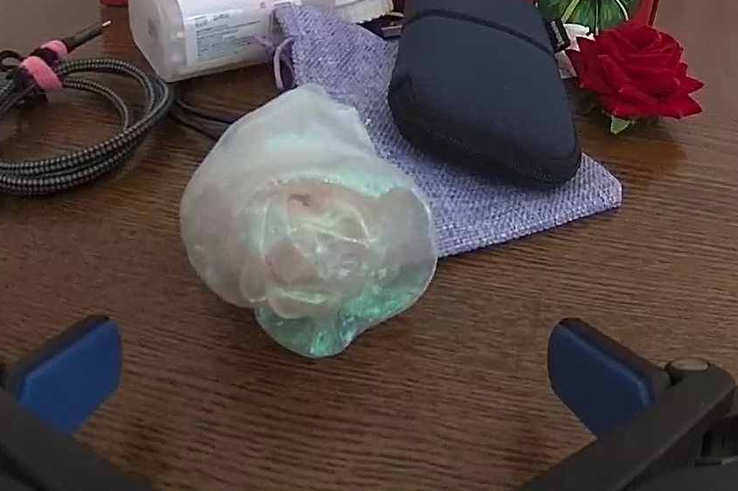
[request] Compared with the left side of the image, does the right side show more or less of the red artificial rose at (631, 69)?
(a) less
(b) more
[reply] b
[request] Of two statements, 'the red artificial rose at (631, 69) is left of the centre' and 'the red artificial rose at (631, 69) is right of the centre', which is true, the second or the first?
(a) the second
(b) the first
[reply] a
